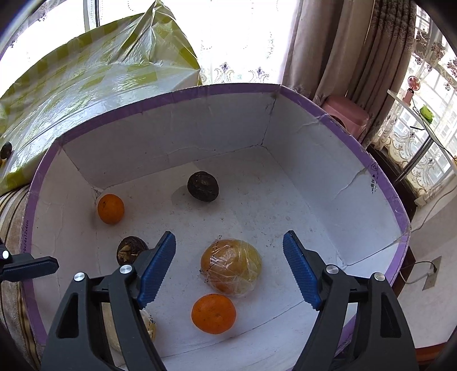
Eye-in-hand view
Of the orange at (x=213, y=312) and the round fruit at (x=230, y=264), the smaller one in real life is the orange.
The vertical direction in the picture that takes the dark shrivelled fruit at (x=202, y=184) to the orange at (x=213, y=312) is down.
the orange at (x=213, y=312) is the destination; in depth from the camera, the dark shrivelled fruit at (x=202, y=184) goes closer
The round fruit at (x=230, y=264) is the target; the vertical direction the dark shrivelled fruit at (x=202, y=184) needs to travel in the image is down.
